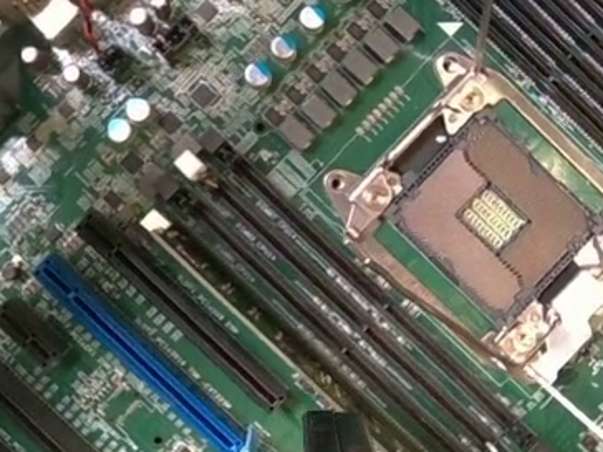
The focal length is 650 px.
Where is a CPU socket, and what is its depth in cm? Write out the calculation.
Pixel: (504, 221)
Edges: (403, 138), (593, 314)
Apparent span = sqrt((593 - 403)^2 + (314 - 138)^2) = 259 px
Real span: about 8.6 cm
Distance = focal length * real span / apparent span = 650 * 8.6 / 259 = 21.6 cm
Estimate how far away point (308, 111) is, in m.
0.219
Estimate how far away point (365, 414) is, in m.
0.223
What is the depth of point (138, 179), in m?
0.223
